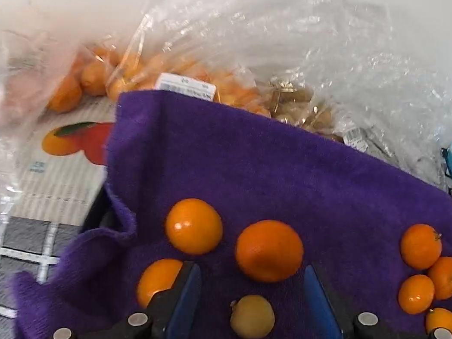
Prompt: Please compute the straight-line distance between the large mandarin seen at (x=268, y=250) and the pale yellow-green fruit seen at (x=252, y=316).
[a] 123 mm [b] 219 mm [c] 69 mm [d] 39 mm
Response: [d]

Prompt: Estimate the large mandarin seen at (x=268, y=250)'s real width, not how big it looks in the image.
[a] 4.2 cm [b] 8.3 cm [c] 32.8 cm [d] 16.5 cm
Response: [a]

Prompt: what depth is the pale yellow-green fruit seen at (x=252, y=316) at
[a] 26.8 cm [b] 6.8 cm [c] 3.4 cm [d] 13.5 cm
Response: [d]

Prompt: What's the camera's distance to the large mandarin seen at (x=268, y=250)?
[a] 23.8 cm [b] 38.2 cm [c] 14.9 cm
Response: [c]

